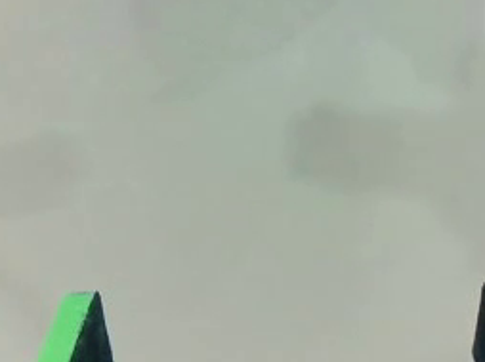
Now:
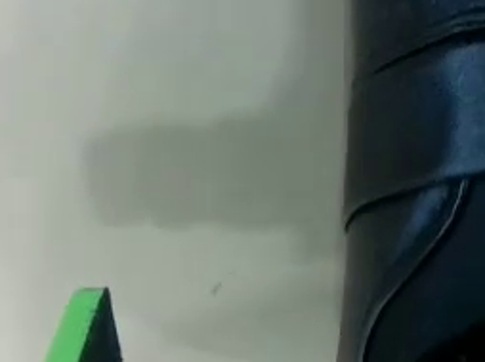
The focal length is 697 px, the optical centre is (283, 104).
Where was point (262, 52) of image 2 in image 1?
out of view
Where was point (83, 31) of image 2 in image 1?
out of view
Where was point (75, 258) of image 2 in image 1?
out of view
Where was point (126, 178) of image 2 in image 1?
out of view
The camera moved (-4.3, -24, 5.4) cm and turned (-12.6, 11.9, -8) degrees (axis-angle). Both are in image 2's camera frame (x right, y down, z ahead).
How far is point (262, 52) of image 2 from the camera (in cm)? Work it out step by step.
In image 1: out of view, so can't triangulate
Depth by eye ≈ 18.1 cm
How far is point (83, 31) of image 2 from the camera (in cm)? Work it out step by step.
In image 1: out of view, so can't triangulate
Depth by eye ≈ 17.8 cm
